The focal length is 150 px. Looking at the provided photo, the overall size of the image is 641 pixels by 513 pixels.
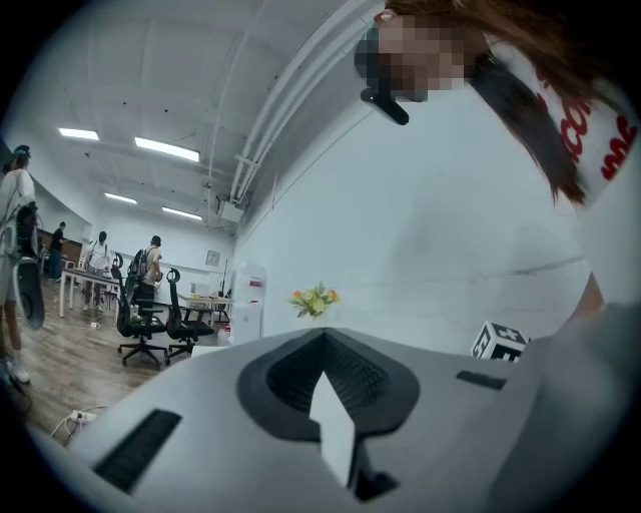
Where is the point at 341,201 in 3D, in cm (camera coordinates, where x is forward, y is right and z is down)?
(84.8, 10.9, -30.9)

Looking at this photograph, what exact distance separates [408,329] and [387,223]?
408mm

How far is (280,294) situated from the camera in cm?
125.9

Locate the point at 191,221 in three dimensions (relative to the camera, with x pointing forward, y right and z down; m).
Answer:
(4.228, -4.543, -1.147)

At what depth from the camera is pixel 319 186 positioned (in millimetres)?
1069

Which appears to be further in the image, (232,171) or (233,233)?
(233,233)

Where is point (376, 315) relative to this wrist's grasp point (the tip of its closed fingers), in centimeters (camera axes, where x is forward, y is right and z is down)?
(43.7, 20.2, 18.2)

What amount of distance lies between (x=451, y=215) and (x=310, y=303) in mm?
606

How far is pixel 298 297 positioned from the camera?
601 mm

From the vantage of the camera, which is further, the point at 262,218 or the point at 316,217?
the point at 262,218

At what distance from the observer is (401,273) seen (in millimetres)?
506

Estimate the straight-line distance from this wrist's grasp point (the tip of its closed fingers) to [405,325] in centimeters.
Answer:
47.4

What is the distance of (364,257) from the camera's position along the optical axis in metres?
0.653

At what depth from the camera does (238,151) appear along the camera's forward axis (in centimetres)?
240.5

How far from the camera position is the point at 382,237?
0.596m

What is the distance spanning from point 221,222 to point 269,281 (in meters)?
4.305

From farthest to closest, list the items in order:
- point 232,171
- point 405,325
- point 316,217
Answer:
1. point 232,171
2. point 316,217
3. point 405,325

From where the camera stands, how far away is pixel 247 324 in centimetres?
140.8

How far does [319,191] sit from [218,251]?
525.4 cm

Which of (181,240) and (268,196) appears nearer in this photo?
(268,196)

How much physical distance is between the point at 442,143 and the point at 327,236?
0.729 metres

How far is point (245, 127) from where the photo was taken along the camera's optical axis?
6.434 feet

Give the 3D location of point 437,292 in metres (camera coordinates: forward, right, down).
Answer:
(0.395, 0.356, 0.116)

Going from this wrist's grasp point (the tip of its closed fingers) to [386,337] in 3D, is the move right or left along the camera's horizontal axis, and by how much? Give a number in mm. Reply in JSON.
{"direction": "right", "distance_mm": 225}

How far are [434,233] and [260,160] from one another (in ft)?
7.310

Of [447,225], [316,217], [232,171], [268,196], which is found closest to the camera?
[447,225]

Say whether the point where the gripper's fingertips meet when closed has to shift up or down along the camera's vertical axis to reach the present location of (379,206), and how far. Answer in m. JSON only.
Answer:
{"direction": "up", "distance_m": 0.268}
